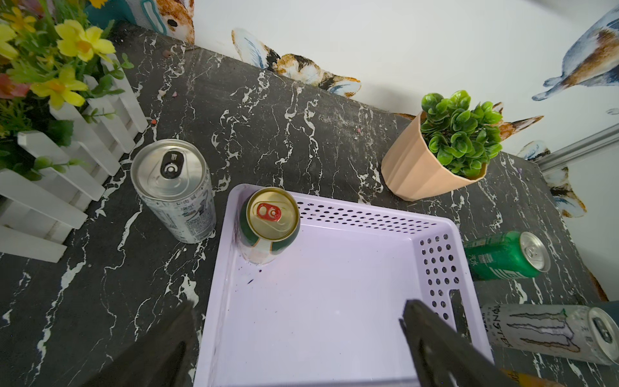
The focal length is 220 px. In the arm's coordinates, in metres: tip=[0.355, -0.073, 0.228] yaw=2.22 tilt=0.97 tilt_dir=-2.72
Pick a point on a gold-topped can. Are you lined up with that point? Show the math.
Gold-topped can: at (267, 224)
Where the gripper would land if lowered vertically: (250, 307)
Error right in the picture ≈ -0.002 m
Error up in the picture ≈ 0.068 m
Picture right, in the arm's axes = (cos(yaw), sin(yaw)) = (cos(2.22), sin(2.22)) = (-0.605, 0.797)
Picture up, in the arm's axes = (-sin(yaw), cos(yaw)) = (-0.797, -0.605)
Move = error right × picture right + error up × picture up = -0.002 × (-0.605, 0.797) + 0.068 × (-0.797, -0.605) = (-0.053, -0.043) m
Goal = tip + move = (0.355, -0.073) + (-0.053, -0.043) = (0.302, -0.116) m
Distance to move = √((-0.053)² + (-0.043)²) = 0.068 m
Lined up (within 0.02 m)? 0.068 ≥ 0.02, so no
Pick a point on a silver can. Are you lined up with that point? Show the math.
Silver can: at (171, 175)
Where the gripper would land if lowered vertically: (250, 307)
Error right in the picture ≈ -0.089 m
Error up in the picture ≈ 0.091 m
Picture right, in the arm's axes = (cos(yaw), sin(yaw)) = (cos(2.22), sin(2.22)) = (-0.605, 0.797)
Picture up, in the arm's axes = (-sin(yaw), cos(yaw)) = (-0.797, -0.605)
Move = error right × picture right + error up × picture up = -0.089 × (-0.605, 0.797) + 0.091 × (-0.797, -0.605) = (-0.019, -0.126) m
Goal = tip + move = (0.355, -0.073) + (-0.019, -0.126) = (0.336, -0.199) m
Distance to move = √((-0.019)² + (-0.126)²) = 0.127 m
Lined up (within 0.02 m)? 0.127 ≥ 0.02, so no
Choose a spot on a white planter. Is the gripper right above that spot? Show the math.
White planter: at (97, 147)
Where the gripper would land if lowered vertically: (250, 307)
Error right in the picture ≈ -0.197 m
Error up in the picture ≈ 0.157 m
Picture right, in the arm's axes = (cos(yaw), sin(yaw)) = (cos(2.22), sin(2.22)) = (-0.605, 0.797)
Picture up, in the arm's axes = (-sin(yaw), cos(yaw)) = (-0.797, -0.605)
Move = error right × picture right + error up × picture up = -0.197 × (-0.605, 0.797) + 0.157 × (-0.797, -0.605) = (-0.006, -0.252) m
Goal = tip + move = (0.355, -0.073) + (-0.006, -0.252) = (0.349, -0.325) m
Distance to move = √((-0.006)² + (-0.252)²) = 0.252 m
Lined up (within 0.02 m)? 0.252 ≥ 0.02, so no
